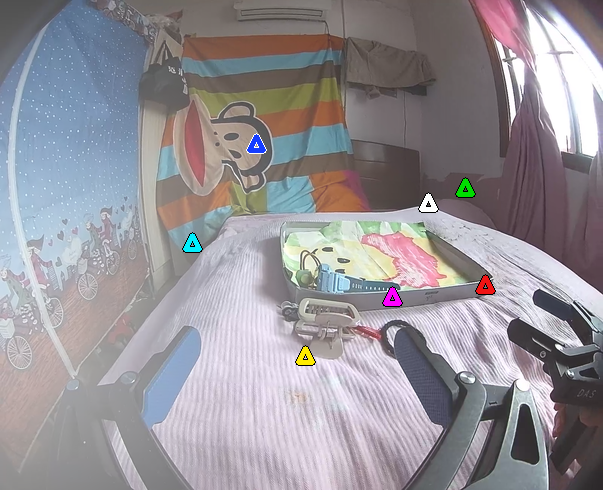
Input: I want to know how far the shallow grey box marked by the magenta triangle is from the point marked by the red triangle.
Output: 0.190 meters
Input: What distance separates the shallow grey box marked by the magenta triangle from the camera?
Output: 0.263 meters
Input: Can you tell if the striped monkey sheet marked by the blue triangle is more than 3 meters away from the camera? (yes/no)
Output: no
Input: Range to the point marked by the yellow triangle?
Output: 0.197 meters
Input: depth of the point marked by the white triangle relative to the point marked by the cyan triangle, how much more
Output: 0.396 meters
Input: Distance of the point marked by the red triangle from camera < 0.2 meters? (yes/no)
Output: no
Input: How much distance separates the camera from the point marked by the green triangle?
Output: 1.200 meters
